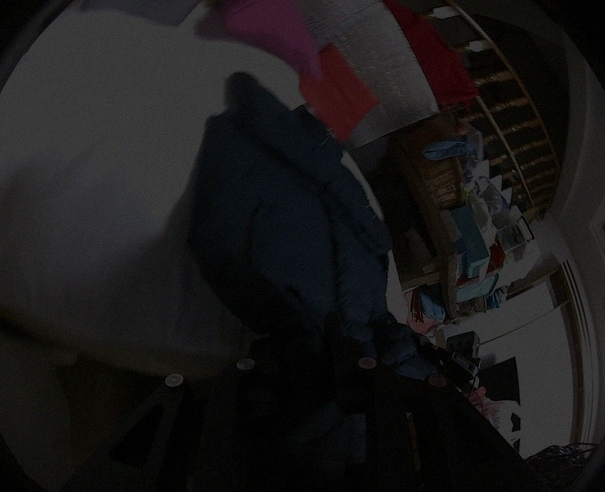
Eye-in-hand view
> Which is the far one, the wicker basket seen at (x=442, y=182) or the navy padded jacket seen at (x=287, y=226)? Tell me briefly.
Farther: the wicker basket
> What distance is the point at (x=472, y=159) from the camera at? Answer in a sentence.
I'd estimate 0.753 metres.
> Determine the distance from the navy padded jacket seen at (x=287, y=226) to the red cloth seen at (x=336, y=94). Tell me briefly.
0.871 metres
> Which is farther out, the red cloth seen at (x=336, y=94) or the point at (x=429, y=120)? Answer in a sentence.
The point at (x=429, y=120) is deeper.
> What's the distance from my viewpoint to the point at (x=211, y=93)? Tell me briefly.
About 0.259 metres from the camera.
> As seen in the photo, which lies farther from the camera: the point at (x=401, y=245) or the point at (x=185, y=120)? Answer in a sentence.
The farther one is the point at (x=401, y=245).
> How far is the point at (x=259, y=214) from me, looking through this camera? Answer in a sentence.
That's 0.232 metres.
